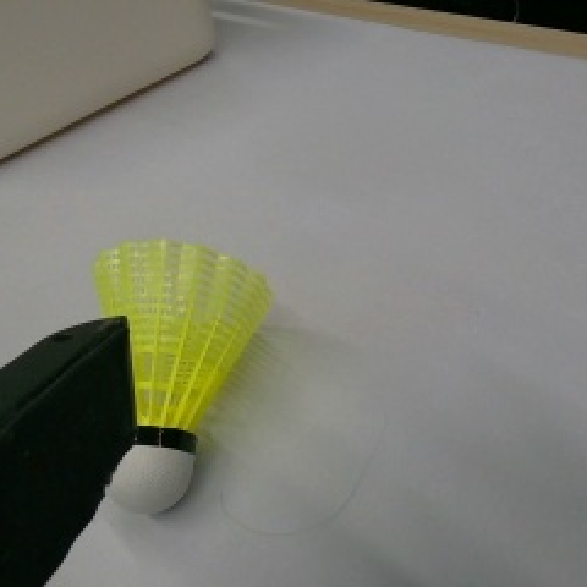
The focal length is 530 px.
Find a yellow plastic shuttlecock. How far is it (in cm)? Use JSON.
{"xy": [189, 297], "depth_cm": 17.3}
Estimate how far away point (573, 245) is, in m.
0.226
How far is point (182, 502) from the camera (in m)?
0.171
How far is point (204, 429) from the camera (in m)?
0.189
